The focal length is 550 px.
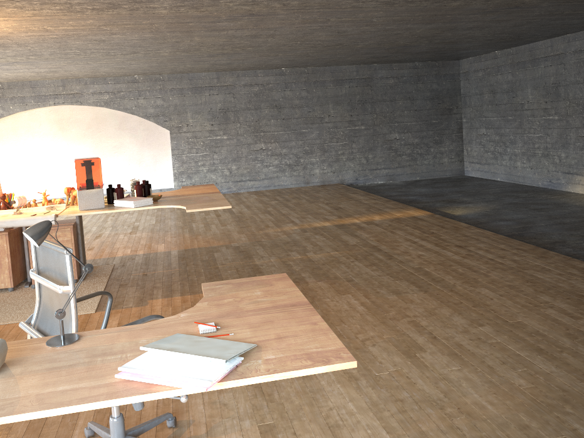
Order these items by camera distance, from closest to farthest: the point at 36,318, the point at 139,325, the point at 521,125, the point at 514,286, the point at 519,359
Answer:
the point at 139,325, the point at 36,318, the point at 519,359, the point at 514,286, the point at 521,125

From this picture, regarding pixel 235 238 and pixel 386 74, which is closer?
pixel 235 238

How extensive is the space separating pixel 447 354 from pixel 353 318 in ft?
2.72

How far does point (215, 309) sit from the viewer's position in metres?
2.10

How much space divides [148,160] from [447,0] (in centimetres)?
757

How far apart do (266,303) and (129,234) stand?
599cm

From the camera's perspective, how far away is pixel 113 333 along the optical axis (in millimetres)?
1923

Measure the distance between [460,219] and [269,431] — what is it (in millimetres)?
5593

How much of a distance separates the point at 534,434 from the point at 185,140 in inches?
376

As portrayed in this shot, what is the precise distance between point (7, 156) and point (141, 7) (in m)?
7.38

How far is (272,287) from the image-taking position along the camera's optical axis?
2.32 metres

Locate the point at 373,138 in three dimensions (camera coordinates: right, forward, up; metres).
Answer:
(1.79, 12.00, 1.77)

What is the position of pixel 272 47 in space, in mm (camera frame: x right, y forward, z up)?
(-290, 7939, 2526)

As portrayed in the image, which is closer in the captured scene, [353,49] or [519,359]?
[519,359]

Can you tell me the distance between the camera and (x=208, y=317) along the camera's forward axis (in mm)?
2015

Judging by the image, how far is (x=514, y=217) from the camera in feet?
24.6

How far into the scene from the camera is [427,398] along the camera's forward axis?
9.37ft

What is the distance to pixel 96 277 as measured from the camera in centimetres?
550

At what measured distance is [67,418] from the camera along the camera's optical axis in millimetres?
2882

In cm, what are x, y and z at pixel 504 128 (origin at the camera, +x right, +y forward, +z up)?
(420, 1089, 180)

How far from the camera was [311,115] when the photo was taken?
1161 cm

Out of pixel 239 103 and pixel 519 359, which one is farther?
pixel 239 103

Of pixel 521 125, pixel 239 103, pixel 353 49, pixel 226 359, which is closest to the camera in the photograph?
pixel 226 359
